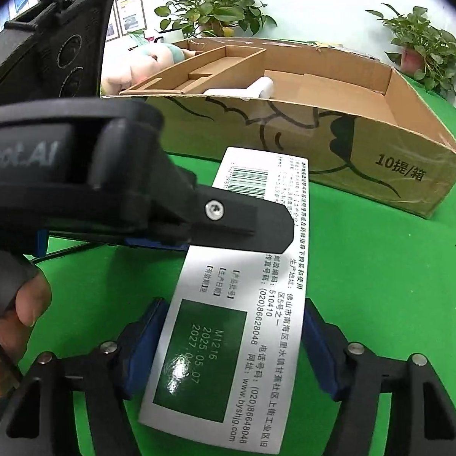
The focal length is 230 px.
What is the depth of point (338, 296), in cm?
13.4
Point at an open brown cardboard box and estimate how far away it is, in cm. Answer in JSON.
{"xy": [363, 158], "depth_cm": 15.0}
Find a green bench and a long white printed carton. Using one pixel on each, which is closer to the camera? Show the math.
Green bench: at (401, 299), depth: about 12.7 cm
Long white printed carton: at (230, 318), depth: about 9.6 cm
Compare the depths: 9.6 < 12.7
Closer to the camera: long white printed carton
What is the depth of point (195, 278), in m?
0.10
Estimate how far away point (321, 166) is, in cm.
17.3
